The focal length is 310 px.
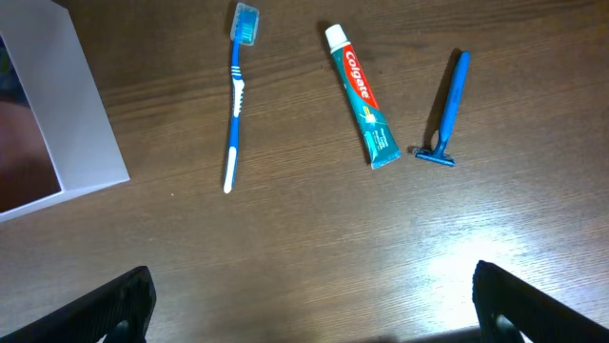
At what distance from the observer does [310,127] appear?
32.7cm

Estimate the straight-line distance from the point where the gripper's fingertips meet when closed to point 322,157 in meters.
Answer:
0.241

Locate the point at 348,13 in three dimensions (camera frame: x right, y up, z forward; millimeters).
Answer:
(48, 161, 316)

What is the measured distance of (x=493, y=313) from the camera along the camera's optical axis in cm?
7.9

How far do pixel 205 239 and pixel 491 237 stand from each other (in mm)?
312

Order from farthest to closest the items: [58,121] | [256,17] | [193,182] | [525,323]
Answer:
1. [193,182]
2. [256,17]
3. [58,121]
4. [525,323]

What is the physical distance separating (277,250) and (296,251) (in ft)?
0.069

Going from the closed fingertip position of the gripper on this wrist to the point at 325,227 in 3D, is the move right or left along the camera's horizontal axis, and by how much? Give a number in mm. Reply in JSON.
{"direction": "right", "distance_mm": 26}

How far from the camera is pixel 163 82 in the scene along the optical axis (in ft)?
1.078

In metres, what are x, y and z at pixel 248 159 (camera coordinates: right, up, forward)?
(-0.057, 0.012, 0.332)

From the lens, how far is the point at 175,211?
0.340m

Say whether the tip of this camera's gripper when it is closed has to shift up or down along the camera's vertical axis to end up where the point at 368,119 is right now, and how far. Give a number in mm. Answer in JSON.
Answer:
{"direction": "up", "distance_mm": 86}

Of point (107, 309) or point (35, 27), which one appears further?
point (35, 27)

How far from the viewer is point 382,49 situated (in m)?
0.318

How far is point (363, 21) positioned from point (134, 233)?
33.7 cm

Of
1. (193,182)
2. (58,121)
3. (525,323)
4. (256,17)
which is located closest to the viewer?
(525,323)

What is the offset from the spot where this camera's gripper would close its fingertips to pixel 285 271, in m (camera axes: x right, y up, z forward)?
(-0.017, -0.076, 0.247)

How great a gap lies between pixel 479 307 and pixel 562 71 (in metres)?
0.344

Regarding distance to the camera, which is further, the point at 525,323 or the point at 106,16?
the point at 106,16

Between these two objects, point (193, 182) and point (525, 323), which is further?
point (193, 182)

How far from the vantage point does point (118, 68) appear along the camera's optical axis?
32.9cm

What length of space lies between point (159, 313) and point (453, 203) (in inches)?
13.81

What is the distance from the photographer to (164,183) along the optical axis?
0.338 metres

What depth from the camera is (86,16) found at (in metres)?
0.326

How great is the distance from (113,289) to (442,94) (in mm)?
328

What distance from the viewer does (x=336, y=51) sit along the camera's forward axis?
301 millimetres

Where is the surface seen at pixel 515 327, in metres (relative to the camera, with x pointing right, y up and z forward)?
(0.051, -0.037, 0.073)
